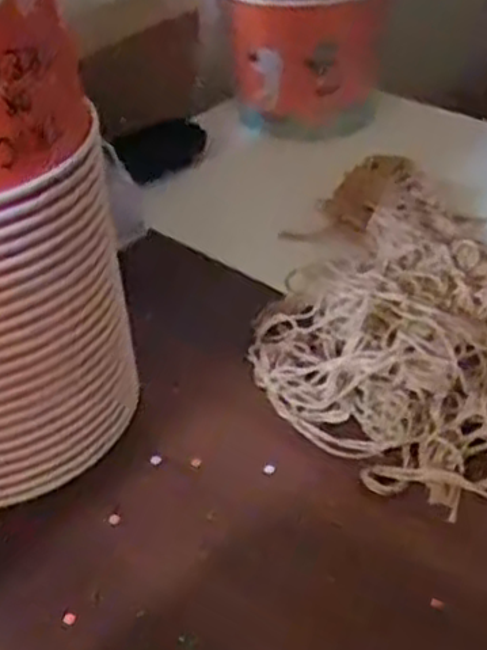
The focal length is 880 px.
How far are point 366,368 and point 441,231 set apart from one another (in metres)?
0.182

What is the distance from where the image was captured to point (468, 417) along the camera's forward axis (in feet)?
1.629

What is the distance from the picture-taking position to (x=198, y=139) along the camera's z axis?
82.7 centimetres

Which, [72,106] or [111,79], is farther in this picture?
[111,79]

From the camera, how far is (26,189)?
1.293 feet

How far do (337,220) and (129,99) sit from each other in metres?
0.270

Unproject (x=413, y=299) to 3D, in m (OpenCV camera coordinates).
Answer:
(0.104, -0.016, 0.538)

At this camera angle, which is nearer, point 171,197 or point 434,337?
point 434,337

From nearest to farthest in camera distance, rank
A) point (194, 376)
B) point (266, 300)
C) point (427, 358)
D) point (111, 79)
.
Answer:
point (427, 358), point (194, 376), point (266, 300), point (111, 79)

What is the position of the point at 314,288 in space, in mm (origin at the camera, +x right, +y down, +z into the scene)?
(49, -25, 607)

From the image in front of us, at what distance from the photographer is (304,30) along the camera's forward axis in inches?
32.46

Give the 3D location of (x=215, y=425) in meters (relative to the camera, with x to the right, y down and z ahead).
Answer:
(-0.017, 0.059, 0.521)

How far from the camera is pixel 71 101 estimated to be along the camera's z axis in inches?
16.04

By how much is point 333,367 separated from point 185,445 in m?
0.096

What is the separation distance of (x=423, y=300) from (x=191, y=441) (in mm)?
164

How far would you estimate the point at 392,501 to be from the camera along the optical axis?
1.533 ft

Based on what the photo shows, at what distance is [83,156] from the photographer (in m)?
0.422

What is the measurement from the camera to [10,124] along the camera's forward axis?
0.374m

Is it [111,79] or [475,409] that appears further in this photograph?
[111,79]

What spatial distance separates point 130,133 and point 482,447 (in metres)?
0.483

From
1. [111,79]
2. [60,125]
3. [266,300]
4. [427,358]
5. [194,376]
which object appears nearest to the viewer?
[60,125]

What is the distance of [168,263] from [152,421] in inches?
5.10

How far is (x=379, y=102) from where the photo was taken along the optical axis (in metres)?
0.877
